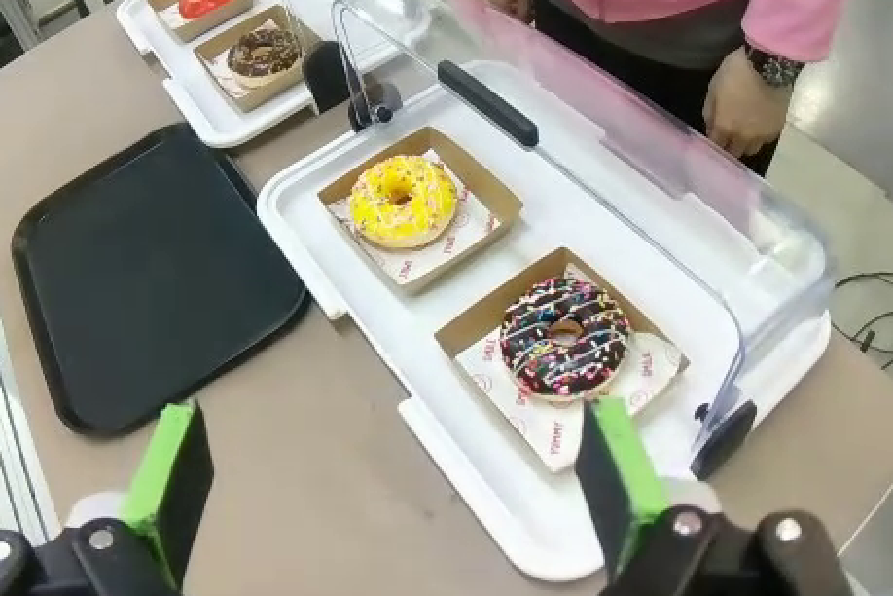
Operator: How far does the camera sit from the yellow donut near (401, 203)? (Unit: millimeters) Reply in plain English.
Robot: Relative to the camera, the yellow donut near (401, 203) sits at a depth of 614 millimeters.
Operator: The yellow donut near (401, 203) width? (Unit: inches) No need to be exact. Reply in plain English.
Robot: The true width of the yellow donut near (401, 203) is 4 inches.
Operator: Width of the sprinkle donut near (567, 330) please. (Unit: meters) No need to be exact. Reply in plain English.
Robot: To grasp the sprinkle donut near (567, 330), the gripper must open about 0.09 meters.
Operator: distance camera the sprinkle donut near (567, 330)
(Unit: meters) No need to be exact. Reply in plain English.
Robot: Relative to the camera, the sprinkle donut near (567, 330) sits at a depth of 0.48 meters.
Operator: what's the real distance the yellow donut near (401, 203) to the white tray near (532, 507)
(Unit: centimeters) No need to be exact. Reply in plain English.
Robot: The 3D distance between the yellow donut near (401, 203) and the white tray near (532, 507) comes to 28 centimeters.
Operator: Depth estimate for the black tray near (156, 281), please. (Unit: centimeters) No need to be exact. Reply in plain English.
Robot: Along the camera's viewing axis, the black tray near (156, 281) is 66 centimeters out.
